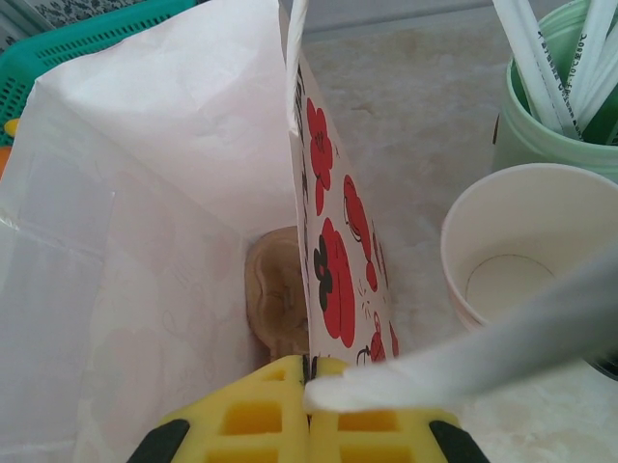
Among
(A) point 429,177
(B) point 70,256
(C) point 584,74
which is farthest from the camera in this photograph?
(A) point 429,177

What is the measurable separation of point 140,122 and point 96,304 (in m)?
0.089

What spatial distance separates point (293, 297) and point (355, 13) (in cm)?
38.9

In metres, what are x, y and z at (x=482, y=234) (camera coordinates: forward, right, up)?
(0.234, 0.107, 0.000)

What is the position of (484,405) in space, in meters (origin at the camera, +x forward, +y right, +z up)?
(0.288, 0.134, -0.130)

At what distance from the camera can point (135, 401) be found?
183 millimetres

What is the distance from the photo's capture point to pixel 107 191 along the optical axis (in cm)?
18.8

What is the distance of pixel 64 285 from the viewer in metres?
0.158

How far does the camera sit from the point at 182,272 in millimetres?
237

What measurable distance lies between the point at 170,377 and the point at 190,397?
0.023m

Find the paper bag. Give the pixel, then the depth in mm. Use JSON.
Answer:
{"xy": [183, 183], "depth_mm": 239}

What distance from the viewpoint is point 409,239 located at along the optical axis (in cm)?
35.6

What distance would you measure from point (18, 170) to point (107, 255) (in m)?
0.054

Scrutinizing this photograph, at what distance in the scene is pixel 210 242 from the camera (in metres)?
0.273

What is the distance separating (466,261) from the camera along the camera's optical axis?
0.253 m

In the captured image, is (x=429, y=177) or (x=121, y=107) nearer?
(x=121, y=107)

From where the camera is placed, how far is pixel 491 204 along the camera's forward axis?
0.206 metres

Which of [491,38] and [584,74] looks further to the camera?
[491,38]
